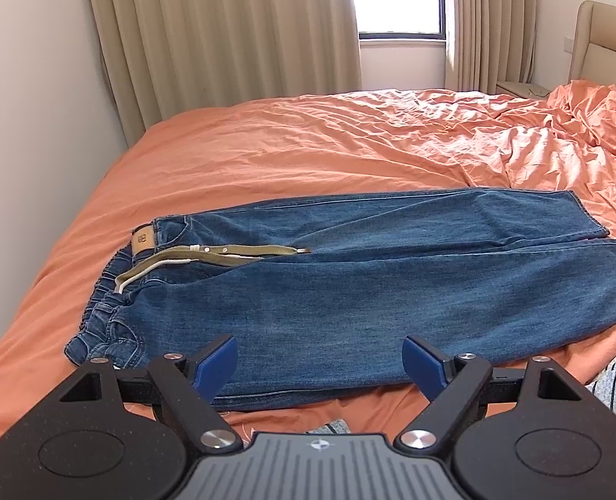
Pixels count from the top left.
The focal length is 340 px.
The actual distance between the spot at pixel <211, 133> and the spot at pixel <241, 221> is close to 53.8 cm.
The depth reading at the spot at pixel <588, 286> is 41.2 cm.
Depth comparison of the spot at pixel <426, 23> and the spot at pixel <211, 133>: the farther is the spot at pixel <426, 23>.
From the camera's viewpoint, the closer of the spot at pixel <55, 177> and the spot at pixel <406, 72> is the spot at pixel <55, 177>.
